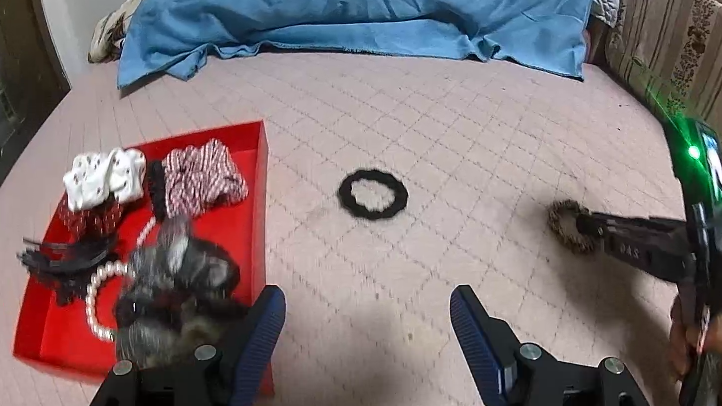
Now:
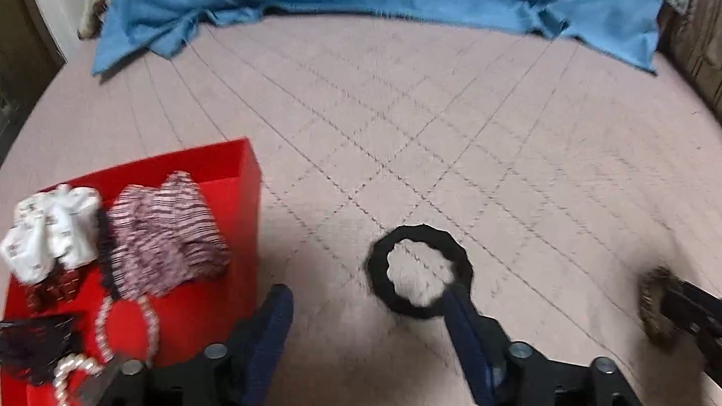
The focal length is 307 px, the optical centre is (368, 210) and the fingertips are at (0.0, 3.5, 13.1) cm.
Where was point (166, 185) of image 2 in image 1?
[205, 146]
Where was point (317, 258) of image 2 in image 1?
[306, 189]
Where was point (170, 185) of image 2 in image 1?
[208, 146]
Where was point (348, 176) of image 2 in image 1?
[325, 148]
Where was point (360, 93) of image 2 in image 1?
[333, 101]
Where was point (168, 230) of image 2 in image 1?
[205, 174]
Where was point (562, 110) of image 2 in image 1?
[482, 107]
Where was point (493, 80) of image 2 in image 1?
[430, 91]
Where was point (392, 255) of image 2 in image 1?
[354, 185]
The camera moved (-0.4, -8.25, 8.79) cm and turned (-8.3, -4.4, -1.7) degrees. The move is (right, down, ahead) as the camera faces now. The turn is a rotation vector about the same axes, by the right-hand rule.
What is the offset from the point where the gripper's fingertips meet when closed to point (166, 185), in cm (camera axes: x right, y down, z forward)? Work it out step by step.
Match in image 1: (205, 146)
Lens distortion: too large to triangulate
Estimated depth ≈ 15.1 cm
Right of the camera ≈ -11.9 cm
Down from the camera ≈ -1.5 cm
Offset = (right, down, depth) − fingertips = (-11.9, -1.5, 15.1) − (0.0, 3.5, 13.1) = (-11.9, -5.0, 2.0) cm
Would the fingertips close on that exact spot? no
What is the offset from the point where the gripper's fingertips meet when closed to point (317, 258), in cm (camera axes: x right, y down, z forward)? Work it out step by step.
Match in image 1: (306, 189)
Lens distortion: small
Corrected for the turn = (306, 189) rotated by (8.3, 4.4, 1.7) degrees = (331, 143)
Parallax in y = 143 − 258 = -115 px
Pixels from centre = 143 − 210 = -67 px
Depth = (focal length × move down − pixels from centre × move ahead) ÷ parallax = (307 × (-8.25) − (-67) × 8.79) ÷ (-115) = (-2532.75 − (-588.93)) ÷ (-115) = -1943.82 ÷ (-115) = 16.9 cm
Right of the camera = (x − centre x) × depth ÷ focal length = (317 − 368) × 16.9 ÷ 307 = -2.8 cm
Down from the camera = (y − centre y) × depth ÷ focal length = (258 − 210) × 16.9 ÷ 307 = 2.6 cm
Offset = (right, down, depth) − fingertips = (-2.8, 2.6, 16.9) − (0.0, 3.5, 13.1) = (-2.8, -0.9, 3.8) cm
Would the fingertips close on that exact spot? no
